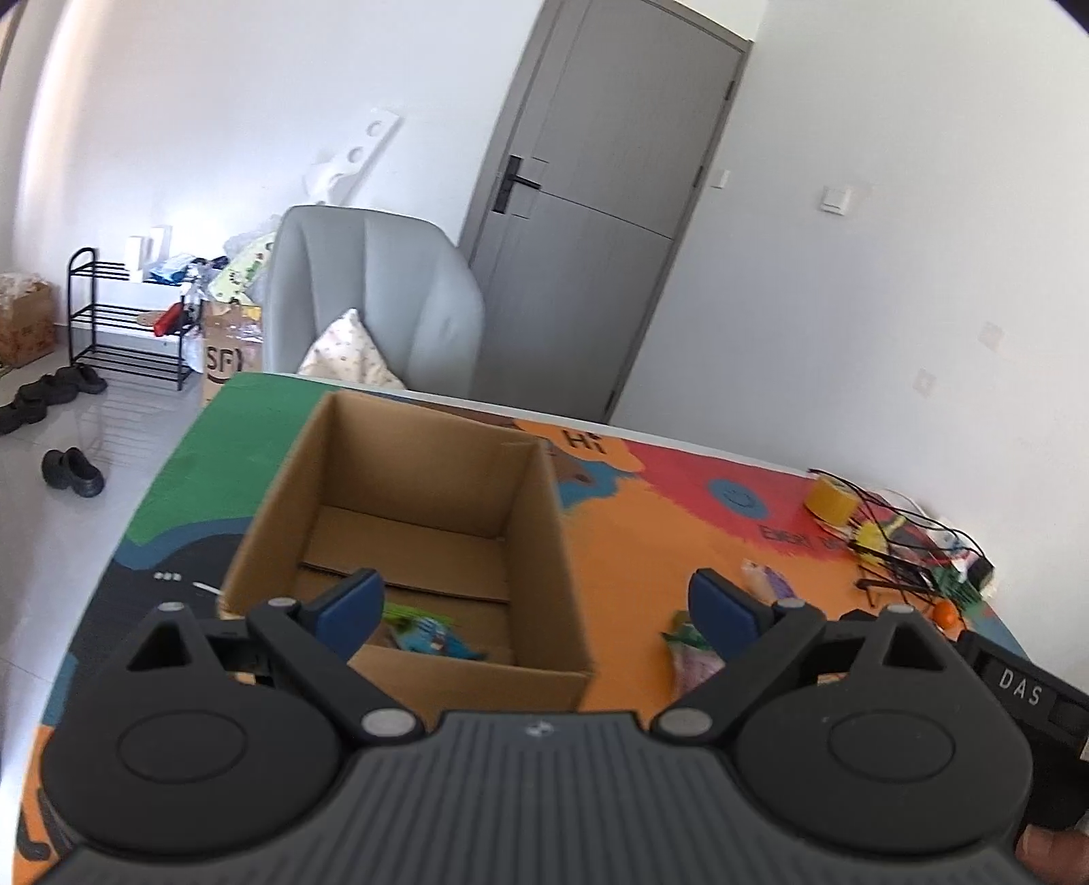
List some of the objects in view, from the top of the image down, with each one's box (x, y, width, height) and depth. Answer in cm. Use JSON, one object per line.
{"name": "gray door", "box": [472, 0, 270, 420], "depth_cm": 164.7}
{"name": "gray leather chair", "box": [263, 206, 221, 192], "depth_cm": 97.1}
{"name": "black metal shoe rack", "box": [67, 247, 128, 144], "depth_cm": 160.5}
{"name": "brown cardboard box", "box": [202, 302, 61, 103], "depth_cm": 148.6}
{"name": "white patterned pillow", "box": [298, 308, 108, 81], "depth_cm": 83.0}
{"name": "brown cardboard box", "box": [221, 391, 371, 333], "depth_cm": 38.5}
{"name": "yellow tape roll", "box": [804, 474, 56, 54], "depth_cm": 66.0}
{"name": "orange ball", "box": [931, 599, 29, 31], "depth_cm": 49.0}
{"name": "blue green snack packet", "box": [393, 617, 93, 43], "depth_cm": 25.9}

